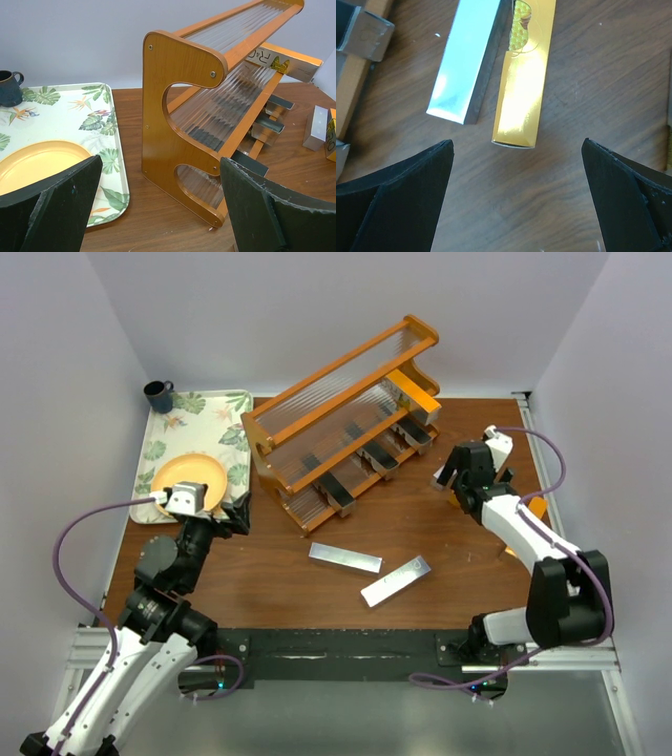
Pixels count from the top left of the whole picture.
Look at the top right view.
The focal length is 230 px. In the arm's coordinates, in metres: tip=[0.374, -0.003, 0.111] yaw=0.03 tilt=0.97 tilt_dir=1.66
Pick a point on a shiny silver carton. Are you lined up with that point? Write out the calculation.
Shiny silver carton: at (470, 51)
Going straight down, the gripper lands at: (522, 143)
Offset right in the picture: about -0.048 m
Offset up in the picture: about 0.083 m
Picture right, in the arm's axes = (cos(yaw), sin(yaw)) = (cos(0.03), sin(0.03)) = (1.000, 0.030)
Picture up, in the arm's axes = (-sin(yaw), cos(yaw)) = (-0.030, 1.000)
Move = offset right * picture right + offset up * picture up = -0.048 * (1.000, 0.030) + 0.083 * (-0.030, 1.000) = (-0.050, 0.082) m
Goal = tip + move = (0.374, -0.003) + (-0.050, 0.082) = (0.324, 0.079) m
Distance to move = sqrt((-0.050)^2 + 0.082^2) = 0.096 m
Lined up (within 0.02 m)? 0.096 >= 0.02, so no
